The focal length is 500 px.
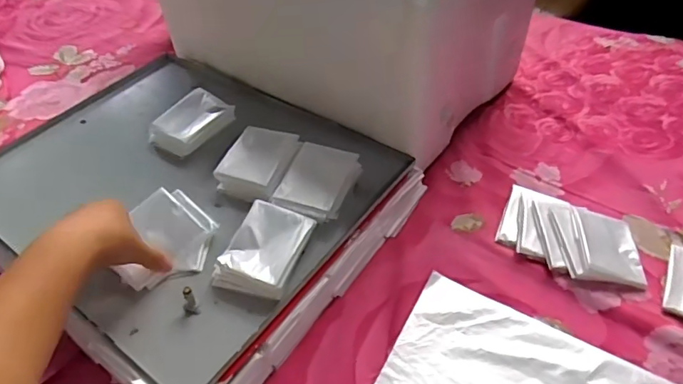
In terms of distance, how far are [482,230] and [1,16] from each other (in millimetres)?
977

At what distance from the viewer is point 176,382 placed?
0.40 m

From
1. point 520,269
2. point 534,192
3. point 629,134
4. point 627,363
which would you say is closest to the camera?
point 627,363

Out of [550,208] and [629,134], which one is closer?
[550,208]

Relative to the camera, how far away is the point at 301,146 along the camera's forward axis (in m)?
0.56

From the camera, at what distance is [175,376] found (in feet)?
1.33

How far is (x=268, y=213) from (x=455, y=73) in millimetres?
254

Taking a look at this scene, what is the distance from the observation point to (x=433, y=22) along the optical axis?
0.46 m

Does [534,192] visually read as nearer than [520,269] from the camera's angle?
No

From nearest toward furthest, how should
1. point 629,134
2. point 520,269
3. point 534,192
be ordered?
1. point 520,269
2. point 534,192
3. point 629,134

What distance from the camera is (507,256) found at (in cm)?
51.7

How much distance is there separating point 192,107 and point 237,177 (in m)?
0.14

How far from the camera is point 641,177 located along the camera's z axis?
0.58 meters

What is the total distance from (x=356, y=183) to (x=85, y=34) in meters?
0.65

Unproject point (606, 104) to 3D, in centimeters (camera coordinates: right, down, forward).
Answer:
(35.7, -11.8, 67.9)

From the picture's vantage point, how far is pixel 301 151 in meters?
0.55

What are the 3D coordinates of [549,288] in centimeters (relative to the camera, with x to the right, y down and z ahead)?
(20.2, 9.4, 48.9)

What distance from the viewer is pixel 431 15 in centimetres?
45.3

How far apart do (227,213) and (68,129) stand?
270 mm

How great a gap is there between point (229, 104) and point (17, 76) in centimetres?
43.3

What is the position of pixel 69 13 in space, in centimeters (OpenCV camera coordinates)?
(-51.6, -33.9, 95.7)

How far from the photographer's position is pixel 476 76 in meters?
0.61

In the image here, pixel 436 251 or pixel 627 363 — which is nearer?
pixel 627 363
